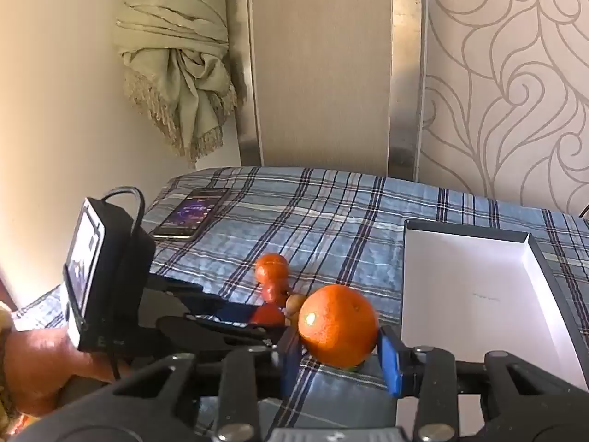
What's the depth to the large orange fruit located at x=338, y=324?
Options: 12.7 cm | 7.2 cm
12.7 cm
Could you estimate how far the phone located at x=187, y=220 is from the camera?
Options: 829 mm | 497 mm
497 mm
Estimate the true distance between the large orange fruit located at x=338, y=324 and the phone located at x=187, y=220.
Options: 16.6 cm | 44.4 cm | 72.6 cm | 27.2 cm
44.4 cm
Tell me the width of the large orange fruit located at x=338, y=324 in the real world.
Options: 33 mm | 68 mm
33 mm
